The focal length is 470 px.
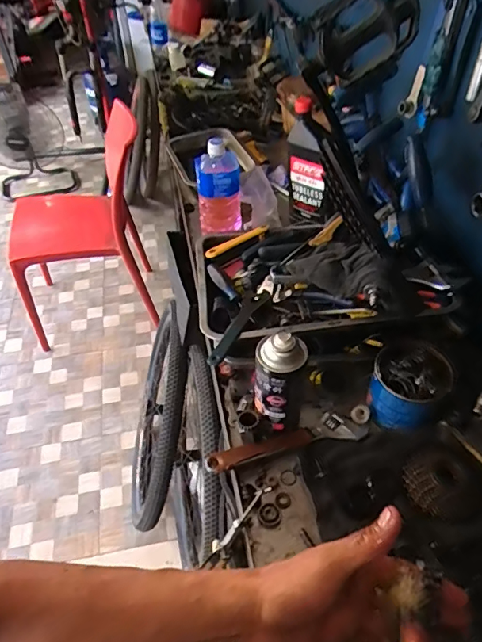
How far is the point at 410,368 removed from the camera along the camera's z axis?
0.637m

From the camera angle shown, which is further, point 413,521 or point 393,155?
point 393,155

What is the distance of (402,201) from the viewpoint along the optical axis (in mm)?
828

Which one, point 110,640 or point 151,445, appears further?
point 151,445

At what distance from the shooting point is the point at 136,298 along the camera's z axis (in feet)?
7.287

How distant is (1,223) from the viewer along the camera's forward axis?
2553mm

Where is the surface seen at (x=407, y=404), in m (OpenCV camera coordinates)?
(0.224, 0.113, 0.635)

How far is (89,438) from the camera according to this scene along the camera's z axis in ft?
5.421

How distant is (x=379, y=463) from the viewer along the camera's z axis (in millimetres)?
647

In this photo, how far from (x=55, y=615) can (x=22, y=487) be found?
54.37 inches

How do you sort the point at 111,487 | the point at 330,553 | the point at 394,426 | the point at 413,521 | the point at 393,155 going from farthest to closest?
the point at 111,487, the point at 393,155, the point at 394,426, the point at 413,521, the point at 330,553

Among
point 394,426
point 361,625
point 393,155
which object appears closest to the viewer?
point 361,625

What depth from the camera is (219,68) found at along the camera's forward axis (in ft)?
5.457

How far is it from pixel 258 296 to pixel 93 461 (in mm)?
1110

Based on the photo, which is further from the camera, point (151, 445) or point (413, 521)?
point (151, 445)

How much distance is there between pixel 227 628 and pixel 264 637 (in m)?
0.028

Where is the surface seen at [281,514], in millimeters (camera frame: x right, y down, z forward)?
(51, 247, 601)

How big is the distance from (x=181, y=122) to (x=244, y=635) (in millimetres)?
1278

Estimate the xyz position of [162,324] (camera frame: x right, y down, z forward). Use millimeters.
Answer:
(-250, 11, 1512)

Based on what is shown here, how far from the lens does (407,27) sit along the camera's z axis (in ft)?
1.508

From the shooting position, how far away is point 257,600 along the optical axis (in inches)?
13.15

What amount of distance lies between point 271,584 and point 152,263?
2223 millimetres

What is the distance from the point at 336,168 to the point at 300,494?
16.36 inches
